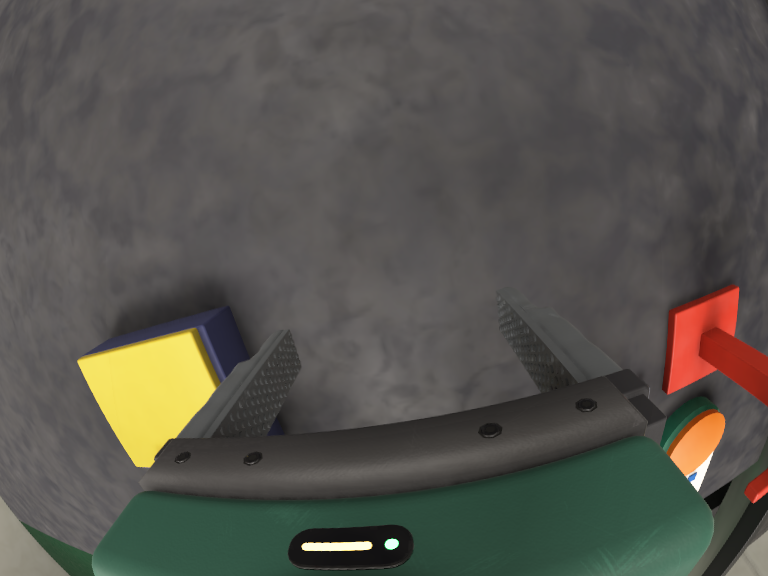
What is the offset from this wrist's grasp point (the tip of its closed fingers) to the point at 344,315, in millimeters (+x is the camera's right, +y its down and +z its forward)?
(-35, -2, 78)

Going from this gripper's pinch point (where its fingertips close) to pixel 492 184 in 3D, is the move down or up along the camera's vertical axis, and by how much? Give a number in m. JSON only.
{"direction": "up", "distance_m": 0.095}

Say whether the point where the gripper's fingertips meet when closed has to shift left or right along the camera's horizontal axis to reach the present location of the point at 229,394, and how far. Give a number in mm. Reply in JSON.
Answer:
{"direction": "left", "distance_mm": 64}

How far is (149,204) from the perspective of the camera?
243mm

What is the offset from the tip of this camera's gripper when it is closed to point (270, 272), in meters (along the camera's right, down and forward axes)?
(-0.090, -0.034, 0.071)

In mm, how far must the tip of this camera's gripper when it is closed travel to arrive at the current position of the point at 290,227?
116

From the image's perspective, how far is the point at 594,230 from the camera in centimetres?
23.6

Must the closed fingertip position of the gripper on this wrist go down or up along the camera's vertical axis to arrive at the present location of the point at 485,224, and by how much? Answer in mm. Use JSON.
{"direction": "up", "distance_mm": 67}

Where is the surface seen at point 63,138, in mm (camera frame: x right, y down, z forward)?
(-318, -148, 226)

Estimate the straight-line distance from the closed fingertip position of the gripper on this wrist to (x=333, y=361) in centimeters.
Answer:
10.6

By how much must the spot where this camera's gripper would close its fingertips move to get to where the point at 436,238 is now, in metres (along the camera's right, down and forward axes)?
(0.031, -0.057, 0.060)

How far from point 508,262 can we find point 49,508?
3.285 ft

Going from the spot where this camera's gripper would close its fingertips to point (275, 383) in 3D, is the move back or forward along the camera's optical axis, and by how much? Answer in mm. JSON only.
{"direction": "back", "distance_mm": 30}

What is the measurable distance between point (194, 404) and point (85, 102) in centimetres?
29.8

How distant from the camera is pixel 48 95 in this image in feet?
0.696

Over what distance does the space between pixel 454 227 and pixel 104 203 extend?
30.3cm

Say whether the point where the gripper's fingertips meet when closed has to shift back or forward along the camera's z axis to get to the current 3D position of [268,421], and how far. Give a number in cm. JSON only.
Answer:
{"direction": "back", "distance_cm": 4.7}

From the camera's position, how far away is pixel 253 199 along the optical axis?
9.48 inches

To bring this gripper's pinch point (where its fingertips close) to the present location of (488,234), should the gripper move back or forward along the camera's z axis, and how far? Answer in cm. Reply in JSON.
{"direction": "forward", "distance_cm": 5.7}

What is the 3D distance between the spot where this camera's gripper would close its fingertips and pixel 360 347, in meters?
0.090
